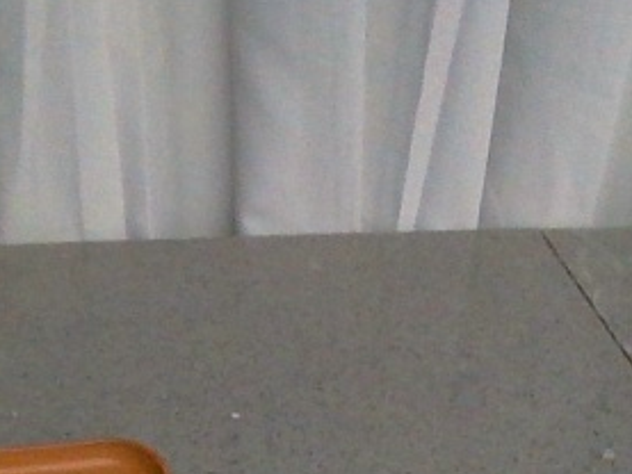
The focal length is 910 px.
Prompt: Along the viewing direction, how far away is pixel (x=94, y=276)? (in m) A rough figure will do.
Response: It's about 0.64 m away.

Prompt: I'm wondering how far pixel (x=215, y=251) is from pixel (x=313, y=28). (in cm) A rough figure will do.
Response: Looks like 18 cm.

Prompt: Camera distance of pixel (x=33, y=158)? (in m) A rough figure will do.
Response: That's 0.64 m.

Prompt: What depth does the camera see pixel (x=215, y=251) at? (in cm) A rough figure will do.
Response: Pixel (x=215, y=251) sits about 68 cm away.

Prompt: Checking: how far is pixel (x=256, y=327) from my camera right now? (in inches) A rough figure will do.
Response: Somewhere near 23 in.

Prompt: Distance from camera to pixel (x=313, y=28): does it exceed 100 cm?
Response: nope

